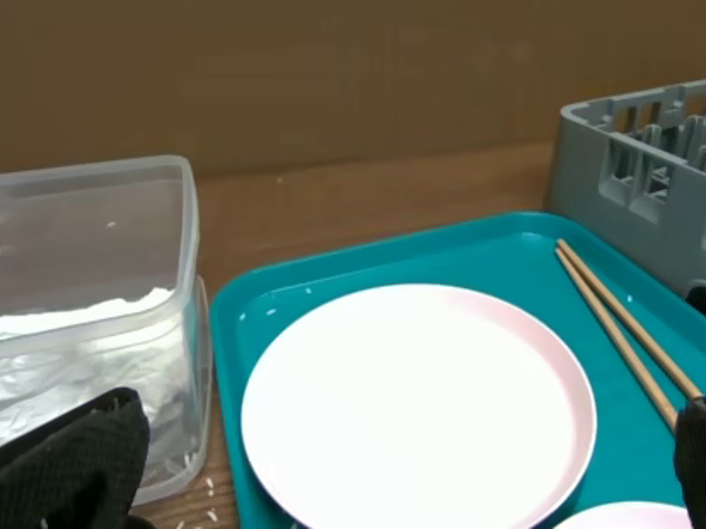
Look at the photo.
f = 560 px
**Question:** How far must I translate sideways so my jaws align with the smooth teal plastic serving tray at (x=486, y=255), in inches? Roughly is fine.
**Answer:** Right by 2in.

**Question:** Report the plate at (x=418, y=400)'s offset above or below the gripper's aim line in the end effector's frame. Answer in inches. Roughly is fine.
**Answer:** Down by 6in.

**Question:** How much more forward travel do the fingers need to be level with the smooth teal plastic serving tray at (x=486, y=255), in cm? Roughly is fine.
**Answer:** 32cm.

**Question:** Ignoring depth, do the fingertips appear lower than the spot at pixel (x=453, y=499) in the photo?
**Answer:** No.

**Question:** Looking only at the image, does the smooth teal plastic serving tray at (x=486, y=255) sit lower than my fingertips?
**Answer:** No.

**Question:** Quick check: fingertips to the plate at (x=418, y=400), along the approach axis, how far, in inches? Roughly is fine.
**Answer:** 7in.

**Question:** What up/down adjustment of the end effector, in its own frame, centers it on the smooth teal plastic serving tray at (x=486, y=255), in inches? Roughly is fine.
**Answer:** Down by 6in.

